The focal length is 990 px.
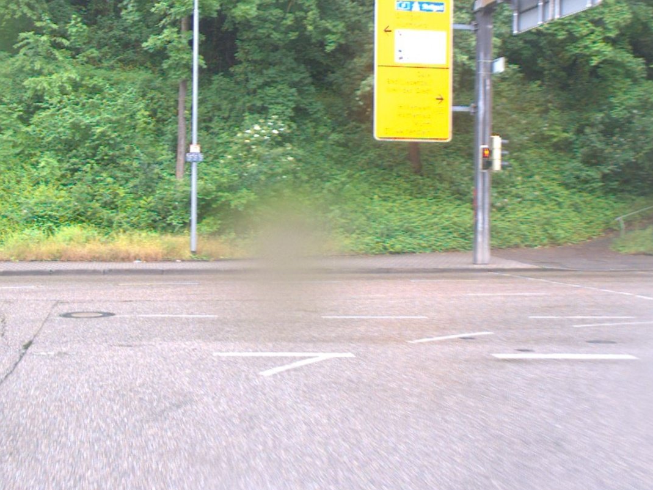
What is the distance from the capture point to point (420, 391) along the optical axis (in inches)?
335

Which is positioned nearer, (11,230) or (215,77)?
(11,230)

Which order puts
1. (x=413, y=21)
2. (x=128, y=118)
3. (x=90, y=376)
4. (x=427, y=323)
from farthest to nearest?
(x=128, y=118) → (x=413, y=21) → (x=427, y=323) → (x=90, y=376)

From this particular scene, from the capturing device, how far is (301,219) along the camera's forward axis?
91.2 feet

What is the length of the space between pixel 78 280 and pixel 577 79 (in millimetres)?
22316

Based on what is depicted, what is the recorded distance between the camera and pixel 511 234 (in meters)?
30.0

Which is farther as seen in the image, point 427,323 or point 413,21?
point 413,21

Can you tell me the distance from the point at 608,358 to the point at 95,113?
70.7ft

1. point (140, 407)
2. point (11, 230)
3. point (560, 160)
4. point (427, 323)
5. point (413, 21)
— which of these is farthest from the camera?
point (560, 160)

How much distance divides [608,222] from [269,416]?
26794 mm

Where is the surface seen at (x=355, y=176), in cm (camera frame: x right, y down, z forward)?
(92, -211, 3195)

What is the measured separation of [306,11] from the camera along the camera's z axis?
3079 cm

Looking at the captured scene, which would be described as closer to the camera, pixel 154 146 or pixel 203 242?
pixel 203 242

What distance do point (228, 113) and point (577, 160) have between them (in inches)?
460

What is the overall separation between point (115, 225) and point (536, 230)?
12.7 meters

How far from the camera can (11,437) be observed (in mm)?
6562

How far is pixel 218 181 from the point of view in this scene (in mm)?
27277

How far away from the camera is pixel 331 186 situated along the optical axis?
28.9 meters

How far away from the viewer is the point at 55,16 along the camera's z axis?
1503 inches

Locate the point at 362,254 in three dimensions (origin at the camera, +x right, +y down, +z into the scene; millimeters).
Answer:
(970, 241, 26916)

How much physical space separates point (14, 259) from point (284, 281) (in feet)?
25.1

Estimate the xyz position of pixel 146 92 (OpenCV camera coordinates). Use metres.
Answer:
(-6.03, -4.85, 32.64)

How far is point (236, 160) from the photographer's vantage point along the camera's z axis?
29346 millimetres
